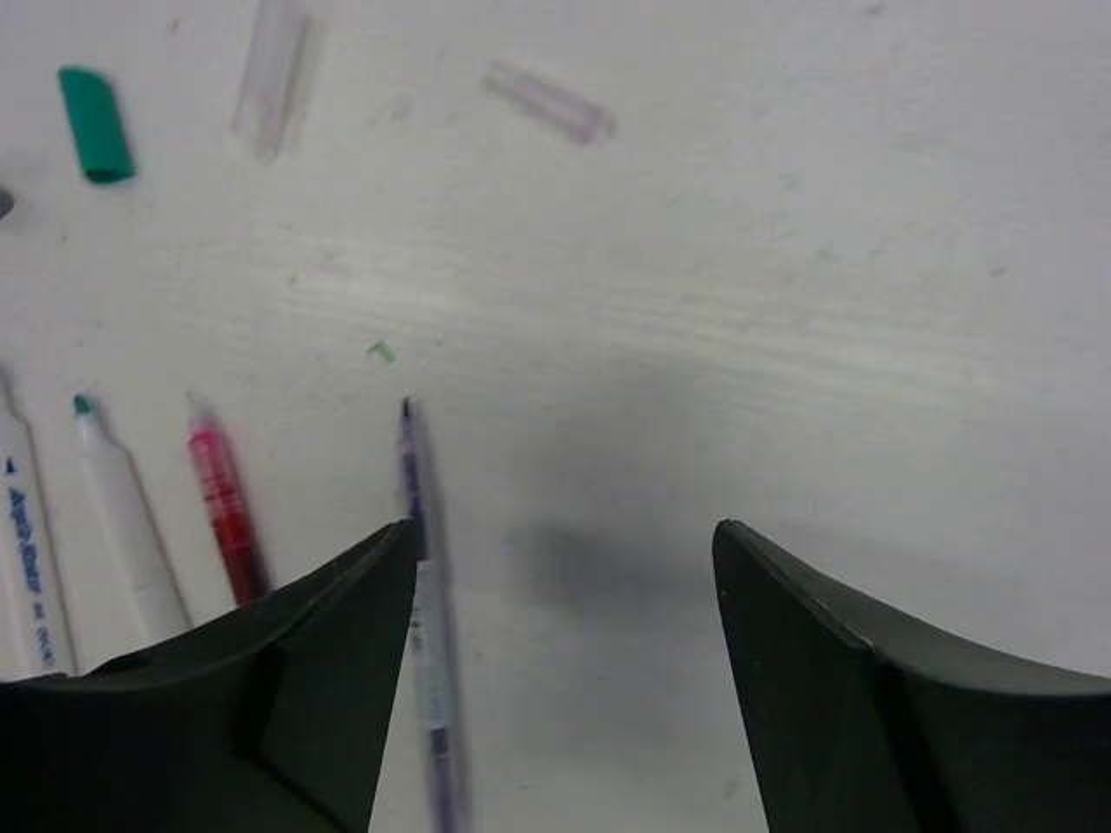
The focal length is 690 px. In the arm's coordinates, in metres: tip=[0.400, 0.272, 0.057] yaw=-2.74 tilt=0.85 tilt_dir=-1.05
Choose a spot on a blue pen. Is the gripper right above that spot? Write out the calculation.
Blue pen: at (429, 606)
Going straight down, the gripper lands at: (585, 485)
Gap right in the image ≈ -0.044 m
Gap up in the image ≈ -0.035 m
Image right, in the arm's axes = (cos(yaw), sin(yaw)) = (cos(-2.74), sin(-2.74)) = (-0.920, -0.391)
Image up, in the arm's axes = (-sin(yaw), cos(yaw)) = (0.391, -0.920)
Move = gap right × image right + gap up × image up = -0.044 × (-0.920, -0.391) + (-0.035) × (0.391, -0.920) = (0.027, 0.049) m
New position = tip + move = (0.400, 0.272) + (0.027, 0.049) = (0.427, 0.321) m
Distance to move = √(0.027² + 0.049²) = 0.056 m
Lined up (within 0.02 m)? 0.056 ≥ 0.02, so no
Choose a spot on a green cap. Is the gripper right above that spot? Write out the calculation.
Green cap: at (87, 91)
Going straight down, the gripper lands at: (585, 485)
Gap right in the image ≈ -0.144 m
Gap up in the image ≈ 0.112 m
Image right, in the arm's axes = (cos(yaw), sin(yaw)) = (cos(-2.74), sin(-2.74)) = (-0.920, -0.391)
Image up, in the arm's axes = (-sin(yaw), cos(yaw)) = (0.391, -0.920)
Move = gap right × image right + gap up × image up = -0.144 × (-0.920, -0.391) + 0.112 × (0.391, -0.920) = (0.176, -0.047) m
New position = tip + move = (0.400, 0.272) + (0.176, -0.047) = (0.576, 0.225) m
Distance to move = √(0.176² + (-0.047)²) = 0.182 m
Lined up (within 0.02 m)? 0.182 ≥ 0.02, so no
